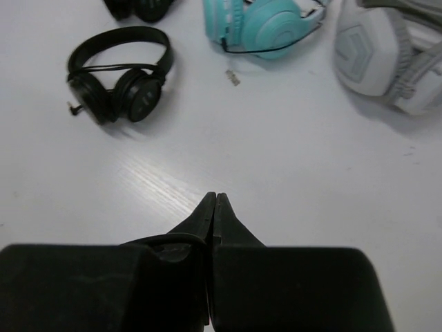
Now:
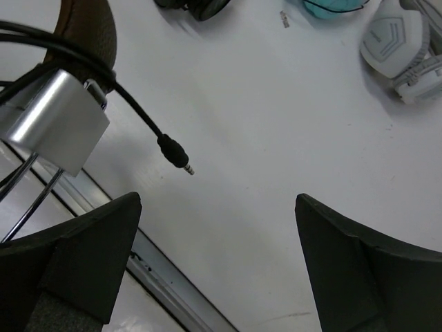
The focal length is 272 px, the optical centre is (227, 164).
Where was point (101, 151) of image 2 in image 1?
hidden
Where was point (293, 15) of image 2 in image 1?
[241, 68]
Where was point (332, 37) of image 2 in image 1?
[296, 72]
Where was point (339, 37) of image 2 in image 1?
[305, 68]
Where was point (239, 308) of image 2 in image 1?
out of view
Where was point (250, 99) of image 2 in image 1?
[212, 184]
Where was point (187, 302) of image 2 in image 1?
out of view
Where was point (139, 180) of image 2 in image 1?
hidden
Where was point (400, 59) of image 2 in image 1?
[379, 71]
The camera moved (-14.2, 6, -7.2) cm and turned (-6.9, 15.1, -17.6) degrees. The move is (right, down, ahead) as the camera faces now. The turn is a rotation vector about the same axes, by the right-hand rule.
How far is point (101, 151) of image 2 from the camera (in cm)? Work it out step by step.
In image 1: hidden, so can't triangulate
Estimated depth ≈ 33.2 cm
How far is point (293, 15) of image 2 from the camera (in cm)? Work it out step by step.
In image 1: (241, 68)
Lens distortion: small
Without the rotation = (241, 68) rotated by (6.9, -15.1, 17.6) degrees = (204, 27)
Disparity in x = 204 − 293 = -89 px
Pixels from centre = 204 − 227 = -23 px
Depth = (focal length × move right − pixels from centre × move ahead) / disparity = (272 × (-14.2) − (-23) × (-7.2)) / (-89) = (-3862.4 − 165.6) / (-89) = -4028 / (-89) = 45.3 cm
